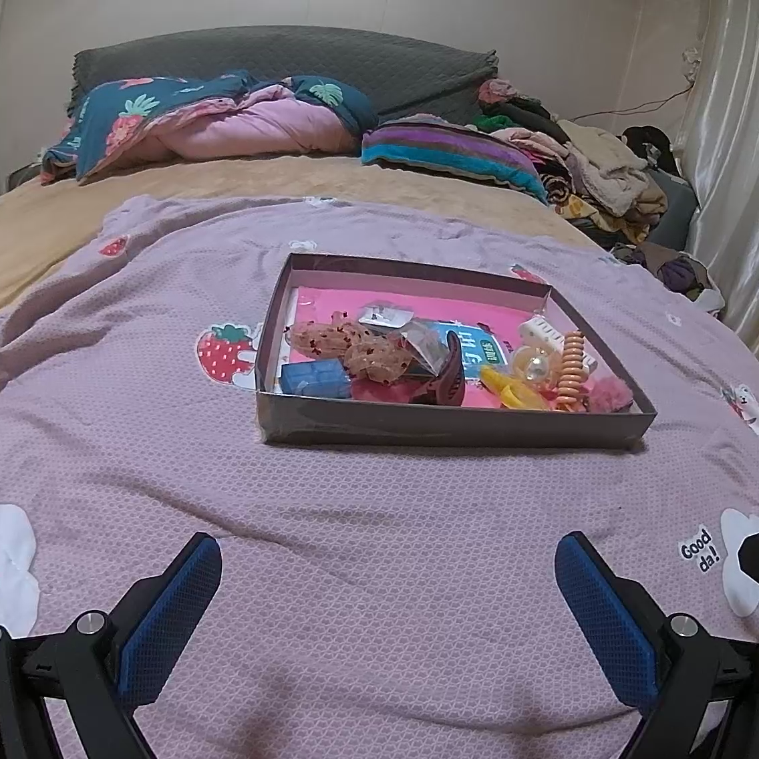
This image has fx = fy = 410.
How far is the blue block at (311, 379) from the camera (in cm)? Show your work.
Real span ≈ 4.6 cm
Edge pixels: (278, 379), (349, 379)
Span in pixels = 349 − 278 = 71 px
Depth = focal length × real span ÷ span in pixels = 410 × 4.6 ÷ 71 = 26.6 cm
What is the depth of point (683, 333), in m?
0.507
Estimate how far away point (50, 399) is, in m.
0.239
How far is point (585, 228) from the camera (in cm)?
152.5
